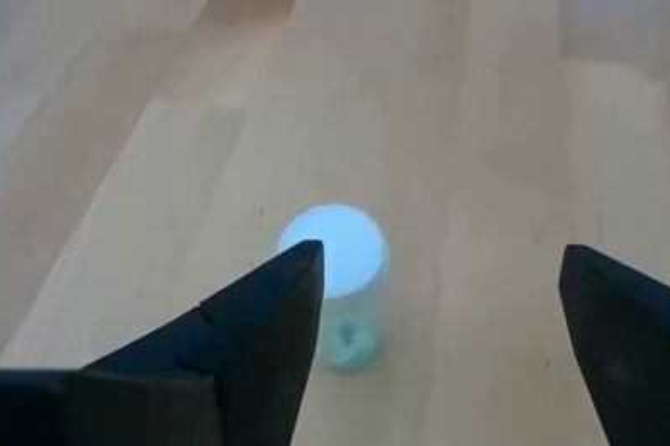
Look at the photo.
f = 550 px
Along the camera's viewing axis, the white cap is 141 millimeters out.
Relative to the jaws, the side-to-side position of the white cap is 26 millimeters to the left.
